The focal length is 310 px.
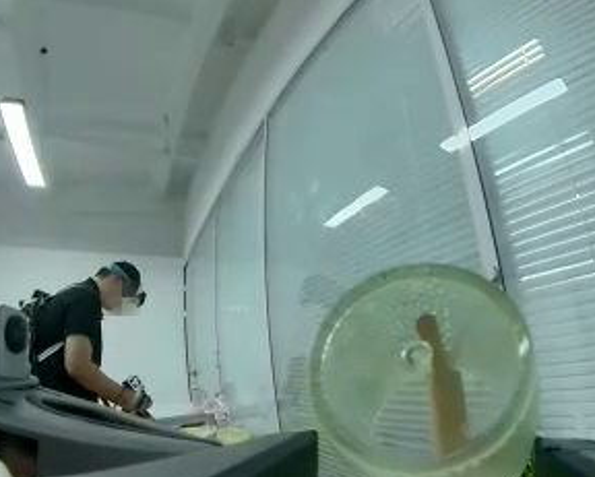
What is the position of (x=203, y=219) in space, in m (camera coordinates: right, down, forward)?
(-0.879, -0.178, 3.097)

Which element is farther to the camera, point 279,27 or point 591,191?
point 279,27

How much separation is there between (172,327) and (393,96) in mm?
4001

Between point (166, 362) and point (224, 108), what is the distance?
9.634ft

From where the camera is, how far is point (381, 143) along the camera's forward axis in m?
0.831

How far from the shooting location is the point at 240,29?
2.411 meters

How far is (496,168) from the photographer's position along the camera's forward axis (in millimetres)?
503

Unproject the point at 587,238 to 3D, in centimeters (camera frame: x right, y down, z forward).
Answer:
(42.7, -1.5, 33.5)

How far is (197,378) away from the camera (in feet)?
10.596

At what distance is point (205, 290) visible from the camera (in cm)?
285.4

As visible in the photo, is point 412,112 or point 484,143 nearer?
point 484,143

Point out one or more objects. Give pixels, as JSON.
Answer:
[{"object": "cup", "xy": [377, 383]}]

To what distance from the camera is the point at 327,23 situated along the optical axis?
1.276 metres

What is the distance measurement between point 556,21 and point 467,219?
0.450 metres

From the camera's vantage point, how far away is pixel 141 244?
4237 mm

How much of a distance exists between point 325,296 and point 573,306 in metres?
0.729

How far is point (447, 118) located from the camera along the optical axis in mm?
625

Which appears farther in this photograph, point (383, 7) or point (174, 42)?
point (174, 42)
